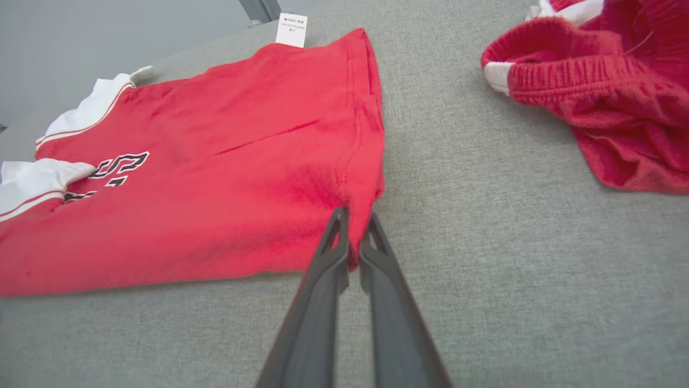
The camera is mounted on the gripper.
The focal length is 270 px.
Quick one: depth of point 528,57? In mm, please. 164 mm
Which of point 547,132 and the red shorts at pixel 603,91 is at the greater distance from the camera? point 547,132
How far is the garment at pixel 226,178 away from the red shorts at pixel 603,91? In mm, please. 216 mm
What's the distance to point 46,243 from the camera position? In mm, please. 193 mm
